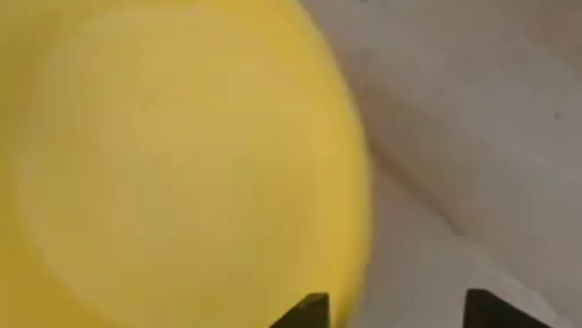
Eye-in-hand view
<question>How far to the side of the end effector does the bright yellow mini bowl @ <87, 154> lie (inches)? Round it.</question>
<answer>Left: 3 inches</answer>
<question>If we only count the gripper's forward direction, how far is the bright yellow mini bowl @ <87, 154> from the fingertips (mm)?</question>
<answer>44 millimetres</answer>
